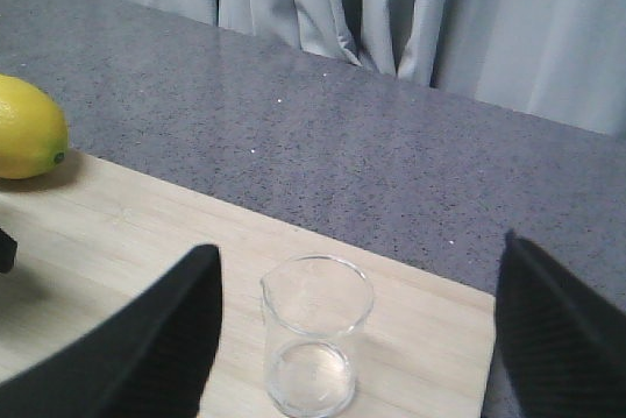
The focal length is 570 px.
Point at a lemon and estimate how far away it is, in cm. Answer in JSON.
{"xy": [21, 127], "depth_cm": 35.8}
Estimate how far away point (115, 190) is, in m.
0.389
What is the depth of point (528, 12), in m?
0.607
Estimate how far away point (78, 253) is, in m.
0.336
